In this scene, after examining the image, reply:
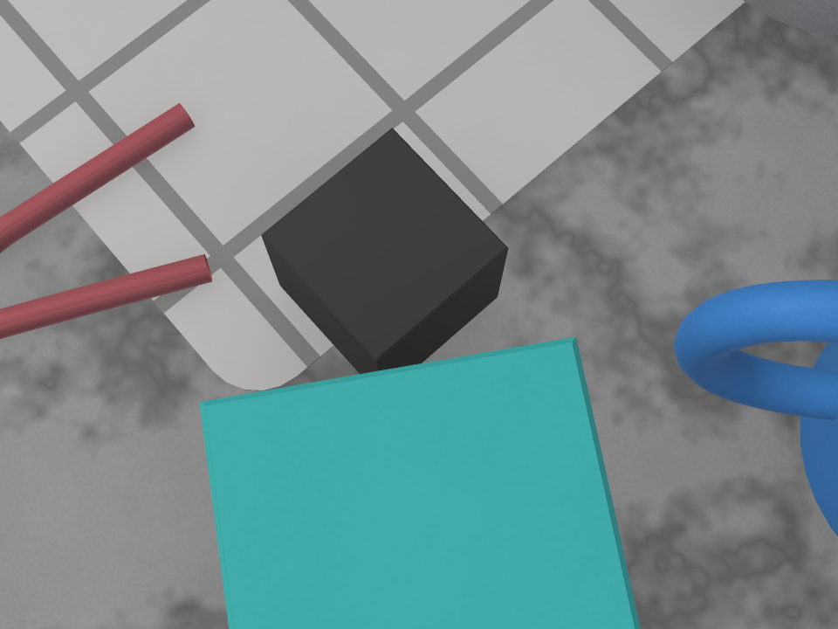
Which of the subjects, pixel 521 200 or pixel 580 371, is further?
pixel 521 200

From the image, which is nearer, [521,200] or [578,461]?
[578,461]

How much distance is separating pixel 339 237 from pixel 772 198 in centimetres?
10.4

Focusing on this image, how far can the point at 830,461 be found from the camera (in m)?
0.241

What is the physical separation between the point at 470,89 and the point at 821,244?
0.088 metres

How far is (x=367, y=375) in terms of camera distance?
0.649 feet

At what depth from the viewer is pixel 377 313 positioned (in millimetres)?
230

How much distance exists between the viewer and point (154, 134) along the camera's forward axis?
0.270 m

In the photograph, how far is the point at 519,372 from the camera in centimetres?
19.7

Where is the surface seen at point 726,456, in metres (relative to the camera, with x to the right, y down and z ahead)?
(0.066, 0.030, 0.257)

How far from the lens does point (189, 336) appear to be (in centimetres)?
26.4

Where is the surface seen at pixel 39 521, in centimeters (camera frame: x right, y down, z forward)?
(-8.0, 4.4, 25.4)

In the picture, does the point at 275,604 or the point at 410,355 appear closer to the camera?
the point at 275,604

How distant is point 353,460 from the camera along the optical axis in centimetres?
19.3

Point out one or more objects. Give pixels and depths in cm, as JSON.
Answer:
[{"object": "block", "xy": [387, 259], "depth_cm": 23.3}]

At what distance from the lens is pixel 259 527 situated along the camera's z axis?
7.50 inches

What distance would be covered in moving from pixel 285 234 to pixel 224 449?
2.17 inches

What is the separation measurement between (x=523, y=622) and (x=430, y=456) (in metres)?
0.030
